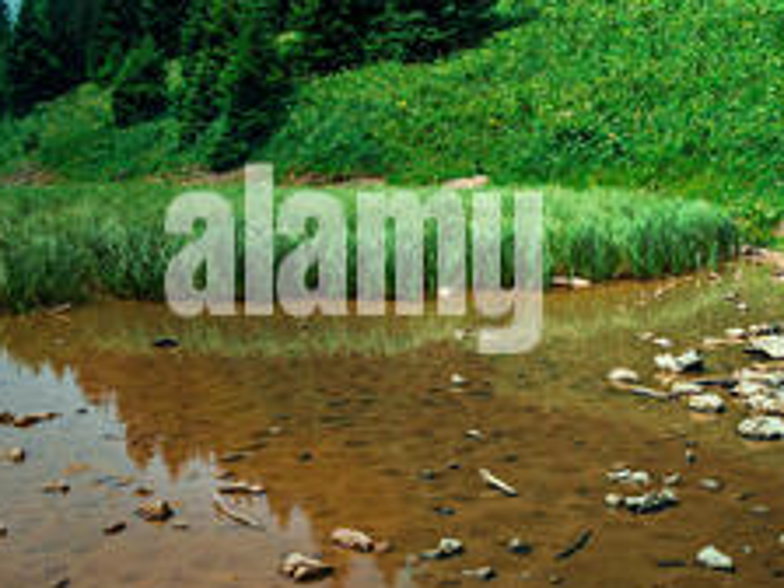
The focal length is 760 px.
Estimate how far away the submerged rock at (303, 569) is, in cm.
382.4
